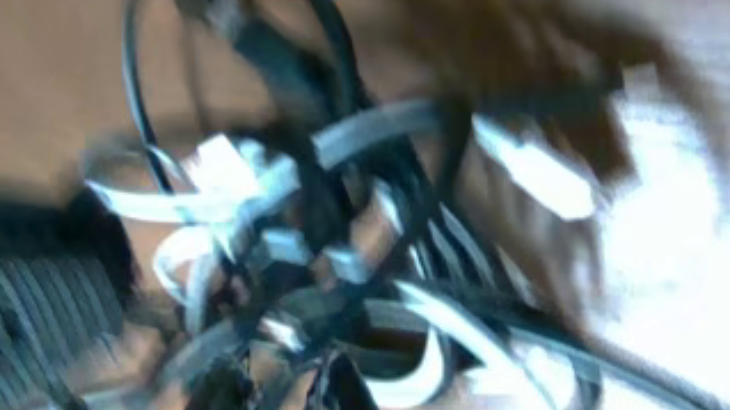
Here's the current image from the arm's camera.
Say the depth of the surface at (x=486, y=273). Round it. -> Roughly 7 in.
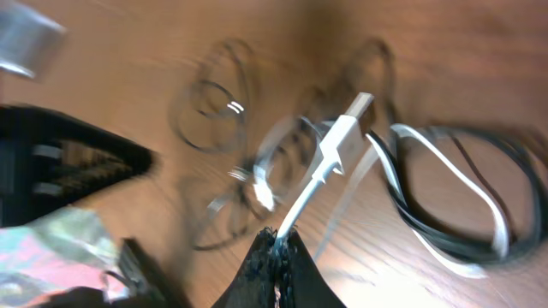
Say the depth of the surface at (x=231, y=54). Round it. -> Roughly 17 in.
